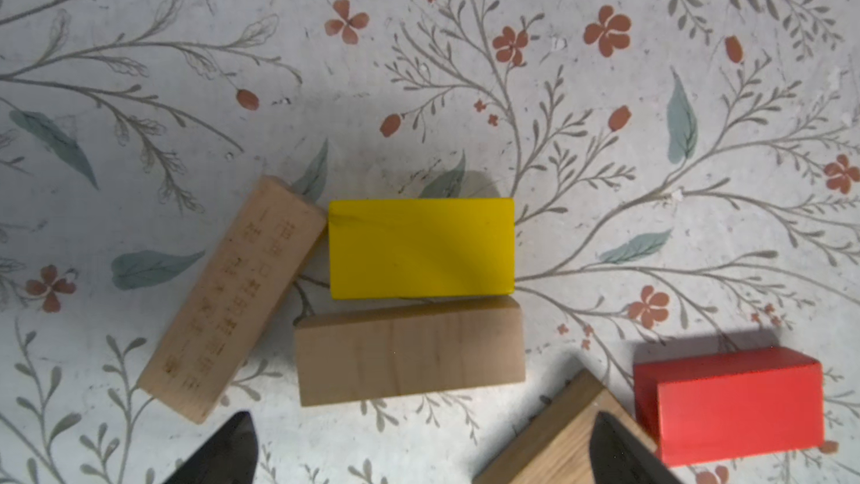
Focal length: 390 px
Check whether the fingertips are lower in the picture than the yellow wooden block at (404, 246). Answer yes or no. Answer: Yes
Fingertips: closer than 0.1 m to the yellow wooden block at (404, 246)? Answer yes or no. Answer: Yes
